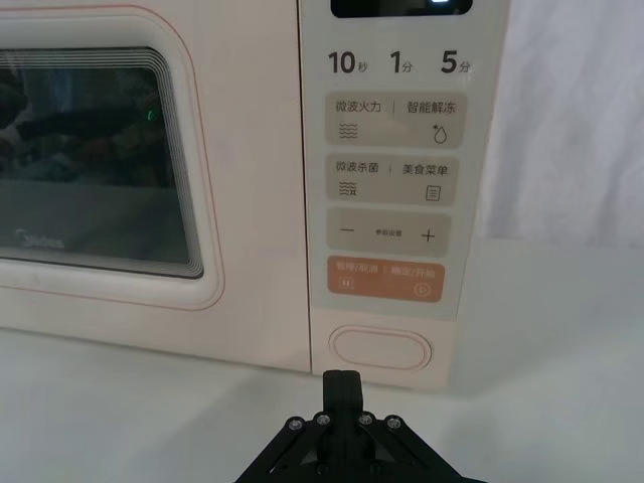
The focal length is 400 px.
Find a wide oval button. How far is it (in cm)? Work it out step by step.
Pixel: (381, 349)
Opposite edges: (328, 342), (430, 353)
Apparent size = sqrt((430 - 328)**2 + (353 - 342)**2) = 103 px
Physical size ~ 5.8 cm
Distance = focal length * physical size / apparent size = 400 * 5.8 / 103 = 22.5 cm
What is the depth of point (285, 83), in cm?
16.9
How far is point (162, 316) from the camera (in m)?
0.25
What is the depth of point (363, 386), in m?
0.25
